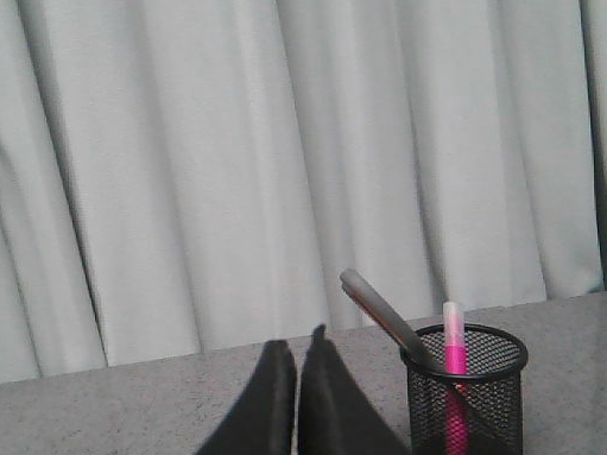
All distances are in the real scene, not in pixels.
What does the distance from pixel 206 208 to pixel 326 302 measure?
0.185 meters

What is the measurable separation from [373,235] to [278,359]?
23.69 inches

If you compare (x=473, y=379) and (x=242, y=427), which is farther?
(x=473, y=379)

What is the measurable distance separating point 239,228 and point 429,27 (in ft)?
1.052

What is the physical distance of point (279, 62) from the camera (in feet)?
2.069

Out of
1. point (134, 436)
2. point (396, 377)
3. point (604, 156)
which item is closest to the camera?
point (134, 436)

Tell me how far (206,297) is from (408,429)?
0.306 metres

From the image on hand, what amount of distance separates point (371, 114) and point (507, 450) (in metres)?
0.379

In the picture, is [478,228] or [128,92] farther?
[478,228]

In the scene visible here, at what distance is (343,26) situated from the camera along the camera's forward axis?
25.02 inches

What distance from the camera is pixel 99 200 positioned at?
0.624m

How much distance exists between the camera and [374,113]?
0.662 metres

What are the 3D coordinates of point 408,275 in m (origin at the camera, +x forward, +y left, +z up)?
(0.721, -0.128, -0.058)

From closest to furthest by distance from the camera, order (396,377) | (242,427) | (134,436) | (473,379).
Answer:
1. (242,427)
2. (473,379)
3. (134,436)
4. (396,377)

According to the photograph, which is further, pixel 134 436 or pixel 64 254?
pixel 64 254

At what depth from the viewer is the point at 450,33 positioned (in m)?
0.669

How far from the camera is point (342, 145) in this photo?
2.234 feet

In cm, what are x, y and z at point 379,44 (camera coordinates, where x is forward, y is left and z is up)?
(65.2, -8.5, 20.4)

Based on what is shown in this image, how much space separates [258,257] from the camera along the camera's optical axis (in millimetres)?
690

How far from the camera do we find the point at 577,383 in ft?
1.819

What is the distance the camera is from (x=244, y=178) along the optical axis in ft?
2.222

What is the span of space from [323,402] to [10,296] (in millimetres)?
639

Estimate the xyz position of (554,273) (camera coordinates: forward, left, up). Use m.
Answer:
(0.799, -0.338, -0.062)
